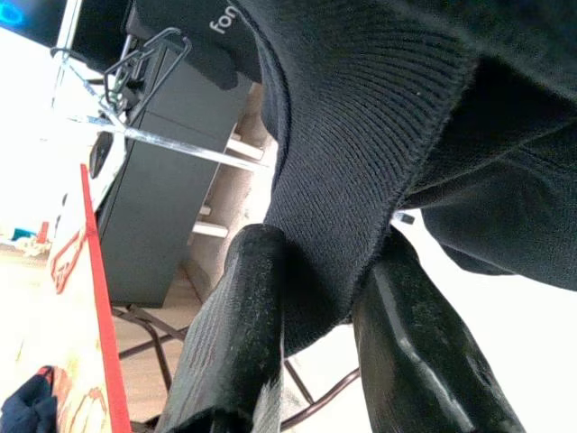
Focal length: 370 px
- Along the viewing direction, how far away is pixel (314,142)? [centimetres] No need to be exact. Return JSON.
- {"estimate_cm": 9}
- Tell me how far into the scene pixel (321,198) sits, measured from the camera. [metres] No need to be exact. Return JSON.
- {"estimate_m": 0.09}
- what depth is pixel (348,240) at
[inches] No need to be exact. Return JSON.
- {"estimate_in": 3}
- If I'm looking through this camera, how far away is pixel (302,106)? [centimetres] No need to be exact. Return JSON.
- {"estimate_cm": 10}
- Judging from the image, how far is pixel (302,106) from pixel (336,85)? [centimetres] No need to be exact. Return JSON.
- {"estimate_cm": 2}
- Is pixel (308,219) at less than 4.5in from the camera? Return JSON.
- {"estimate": true}
